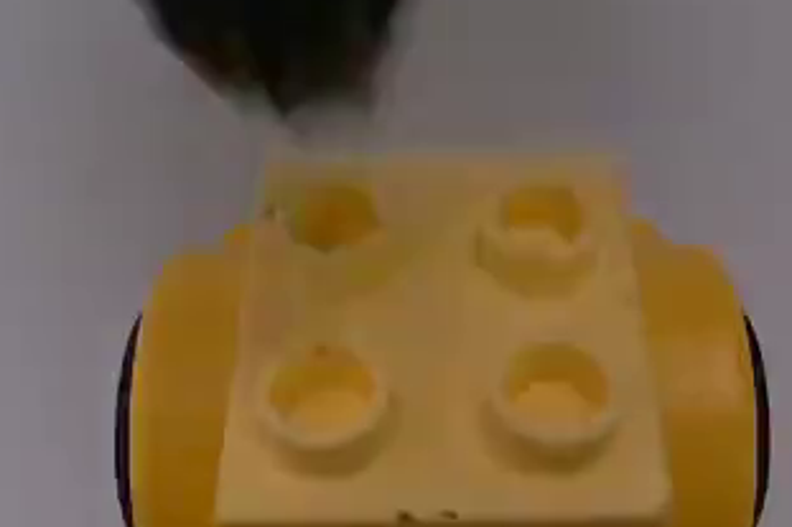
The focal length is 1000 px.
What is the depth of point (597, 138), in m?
0.149
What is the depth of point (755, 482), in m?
0.090
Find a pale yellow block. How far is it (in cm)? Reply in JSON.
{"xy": [446, 441], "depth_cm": 7.3}
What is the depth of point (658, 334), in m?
0.090
